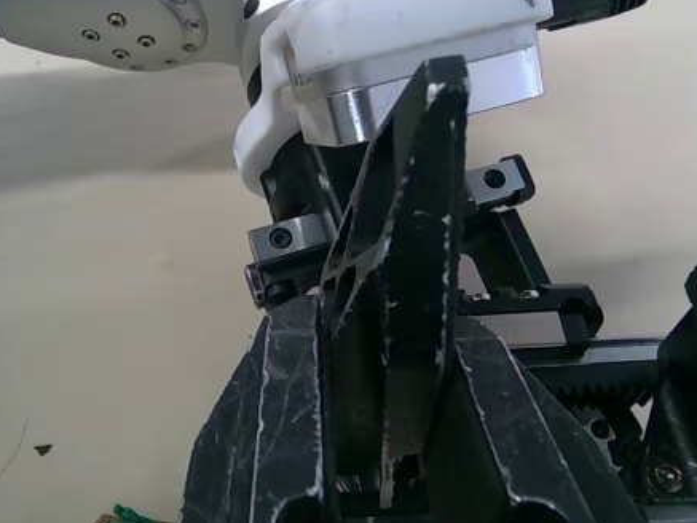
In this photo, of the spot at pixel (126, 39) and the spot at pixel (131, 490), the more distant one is the spot at pixel (126, 39).
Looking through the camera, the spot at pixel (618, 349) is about twelve centimetres away.
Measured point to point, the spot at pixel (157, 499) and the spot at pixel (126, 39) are thirteen centimetres apart.
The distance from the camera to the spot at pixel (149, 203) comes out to twenty-two centimetres.
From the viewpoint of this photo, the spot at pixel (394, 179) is seven centimetres away.
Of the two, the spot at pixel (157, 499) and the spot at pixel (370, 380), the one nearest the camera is the spot at pixel (370, 380).
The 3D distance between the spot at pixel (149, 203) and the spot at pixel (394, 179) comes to seventeen centimetres.
